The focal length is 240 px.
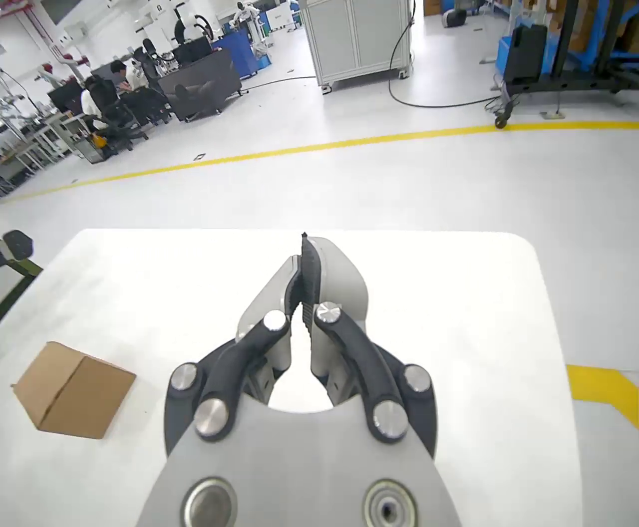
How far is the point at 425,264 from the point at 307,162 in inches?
60.89

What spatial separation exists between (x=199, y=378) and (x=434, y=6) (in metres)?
6.018

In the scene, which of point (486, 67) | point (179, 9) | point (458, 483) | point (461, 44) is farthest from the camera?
point (461, 44)

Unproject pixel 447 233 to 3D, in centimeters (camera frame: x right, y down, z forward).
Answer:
(17.2, -2.7, 30.6)

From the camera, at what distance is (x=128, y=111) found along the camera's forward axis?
2022 millimetres

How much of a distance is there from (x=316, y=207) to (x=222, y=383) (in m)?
1.330

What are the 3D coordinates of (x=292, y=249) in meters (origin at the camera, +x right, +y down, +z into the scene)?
(-0.037, -0.007, 0.369)

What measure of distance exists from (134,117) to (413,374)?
9.789ft

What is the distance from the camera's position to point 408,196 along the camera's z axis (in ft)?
4.070

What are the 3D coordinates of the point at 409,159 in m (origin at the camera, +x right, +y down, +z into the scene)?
(0.572, -0.581, 1.438)

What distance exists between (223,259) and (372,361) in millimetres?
375

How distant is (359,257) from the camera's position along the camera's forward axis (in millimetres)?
323

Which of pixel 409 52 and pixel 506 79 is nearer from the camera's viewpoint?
pixel 506 79

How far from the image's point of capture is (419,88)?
2.076 metres

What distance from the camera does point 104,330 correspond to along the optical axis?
37.5 centimetres

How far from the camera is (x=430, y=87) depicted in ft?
6.660

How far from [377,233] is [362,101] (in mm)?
2301

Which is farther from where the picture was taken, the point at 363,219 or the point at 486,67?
the point at 486,67

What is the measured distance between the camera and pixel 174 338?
1.074ft

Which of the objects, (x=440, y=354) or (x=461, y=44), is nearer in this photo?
(x=440, y=354)

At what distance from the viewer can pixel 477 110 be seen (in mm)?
1614

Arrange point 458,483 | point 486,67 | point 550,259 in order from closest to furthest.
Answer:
1. point 458,483
2. point 550,259
3. point 486,67

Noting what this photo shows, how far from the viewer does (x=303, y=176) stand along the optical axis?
1.584m
